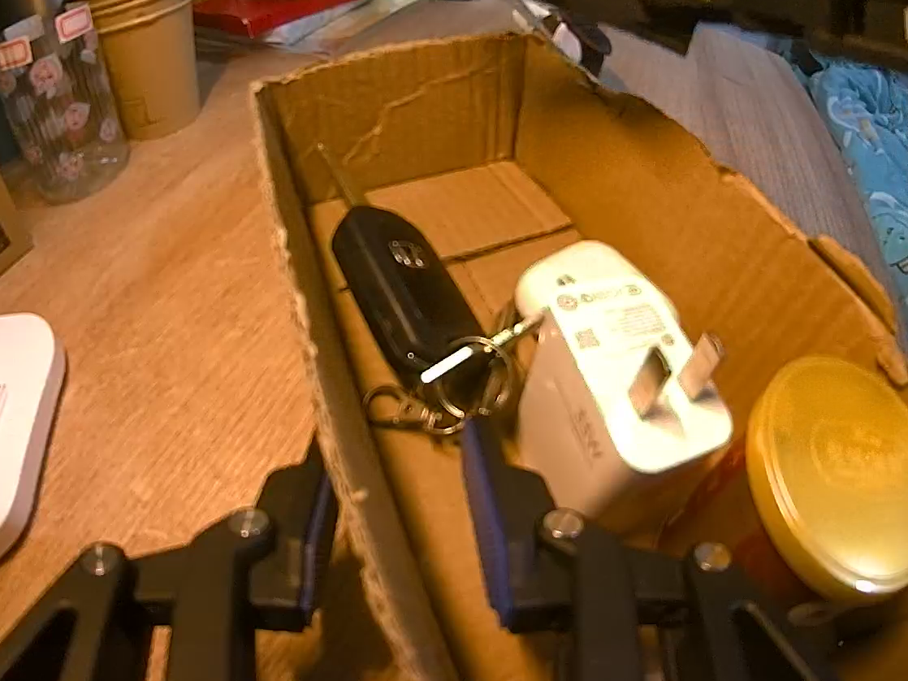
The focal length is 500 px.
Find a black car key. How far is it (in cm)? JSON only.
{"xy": [404, 292], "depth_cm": 14.5}
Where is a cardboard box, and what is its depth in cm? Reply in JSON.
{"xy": [486, 141], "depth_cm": 22.2}
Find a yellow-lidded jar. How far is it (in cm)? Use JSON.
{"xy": [802, 479], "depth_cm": 6.3}
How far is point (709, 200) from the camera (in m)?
0.131
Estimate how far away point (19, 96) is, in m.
0.179
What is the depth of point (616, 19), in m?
0.102
